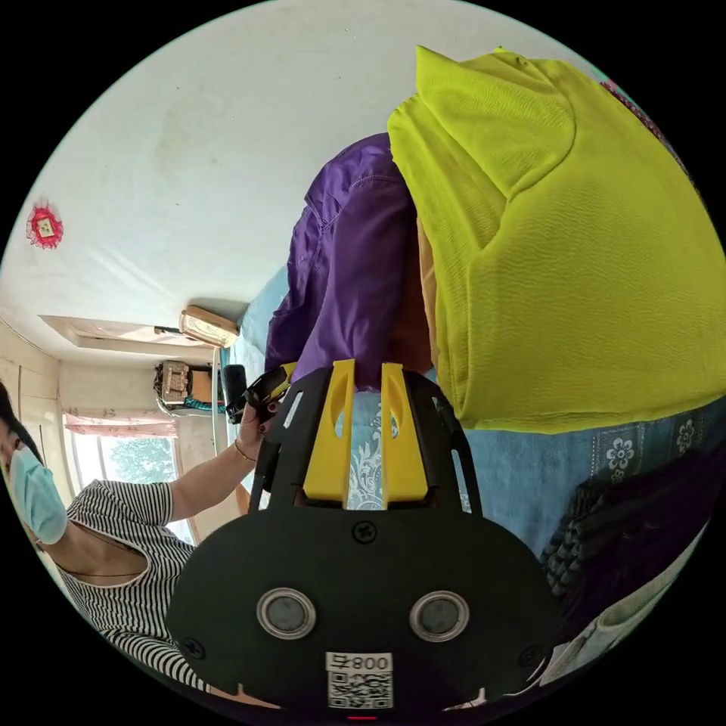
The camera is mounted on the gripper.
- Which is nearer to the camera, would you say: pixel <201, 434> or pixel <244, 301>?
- Pixel <244, 301>
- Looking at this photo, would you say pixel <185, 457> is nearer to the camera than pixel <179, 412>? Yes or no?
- No
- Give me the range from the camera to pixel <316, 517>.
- About 0.05 m
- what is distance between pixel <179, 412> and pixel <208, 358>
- About 1.02 m
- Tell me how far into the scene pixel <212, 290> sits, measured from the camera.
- About 0.80 m
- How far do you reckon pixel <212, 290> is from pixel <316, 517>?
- About 1.11 m
